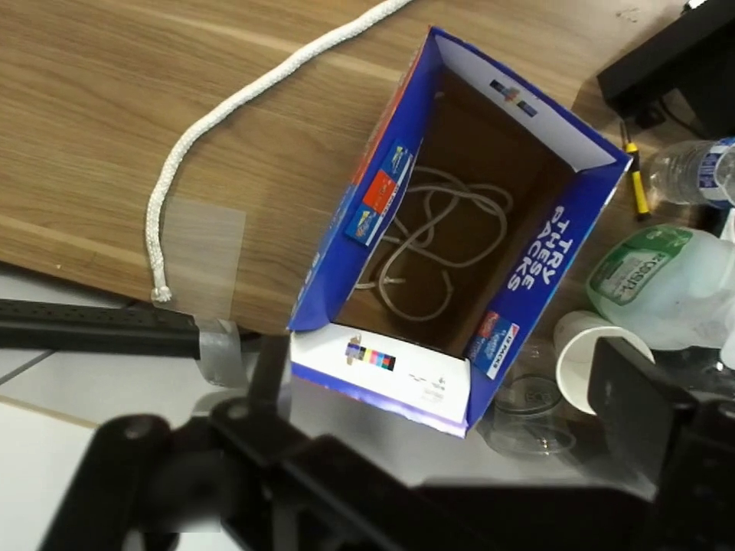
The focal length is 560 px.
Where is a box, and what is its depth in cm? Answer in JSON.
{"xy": [472, 123], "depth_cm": 60.1}
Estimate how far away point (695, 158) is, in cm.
52.4
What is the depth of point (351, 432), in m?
0.569
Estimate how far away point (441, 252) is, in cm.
63.1
